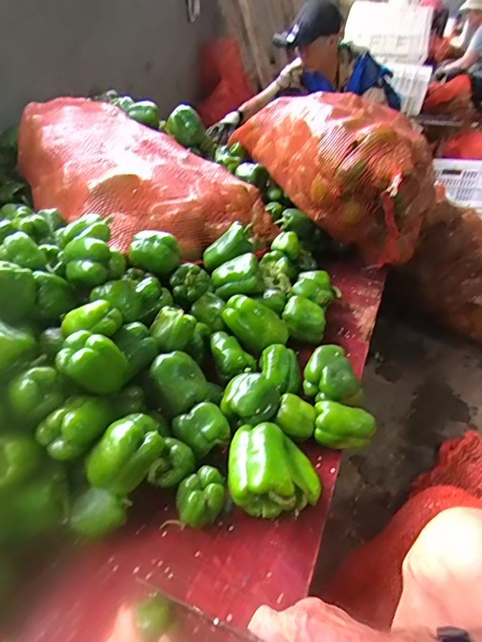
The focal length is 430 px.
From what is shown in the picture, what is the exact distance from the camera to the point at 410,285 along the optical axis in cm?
133.2

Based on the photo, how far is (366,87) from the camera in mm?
1630

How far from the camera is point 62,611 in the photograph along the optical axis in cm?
47.4

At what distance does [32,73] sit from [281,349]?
1308 mm

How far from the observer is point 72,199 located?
0.91 metres

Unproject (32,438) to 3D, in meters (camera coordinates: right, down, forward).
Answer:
(-0.247, 0.139, 0.508)

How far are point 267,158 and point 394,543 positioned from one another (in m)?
0.87

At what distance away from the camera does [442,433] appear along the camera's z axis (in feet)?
3.39

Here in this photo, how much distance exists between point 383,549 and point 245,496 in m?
0.33

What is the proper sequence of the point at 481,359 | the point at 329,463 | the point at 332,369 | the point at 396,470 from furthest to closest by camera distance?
the point at 481,359 → the point at 396,470 → the point at 332,369 → the point at 329,463

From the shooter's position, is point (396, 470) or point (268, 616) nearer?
point (268, 616)

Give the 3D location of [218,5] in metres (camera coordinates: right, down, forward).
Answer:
(-0.097, -1.396, 1.892)

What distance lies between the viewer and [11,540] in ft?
1.56

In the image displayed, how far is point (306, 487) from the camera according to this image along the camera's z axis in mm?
551

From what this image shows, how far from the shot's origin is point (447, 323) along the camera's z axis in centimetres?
129.8

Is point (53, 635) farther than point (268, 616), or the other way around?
point (53, 635)

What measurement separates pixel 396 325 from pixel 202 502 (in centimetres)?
97.6

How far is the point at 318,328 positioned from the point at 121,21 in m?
1.44

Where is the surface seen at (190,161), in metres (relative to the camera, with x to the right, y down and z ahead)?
(-0.119, -0.375, 1.007)

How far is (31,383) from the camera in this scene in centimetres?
49.6

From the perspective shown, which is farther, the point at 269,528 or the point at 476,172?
the point at 476,172

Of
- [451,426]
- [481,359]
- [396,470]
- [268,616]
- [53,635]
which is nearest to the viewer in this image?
[268,616]

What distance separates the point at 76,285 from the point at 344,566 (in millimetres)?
637
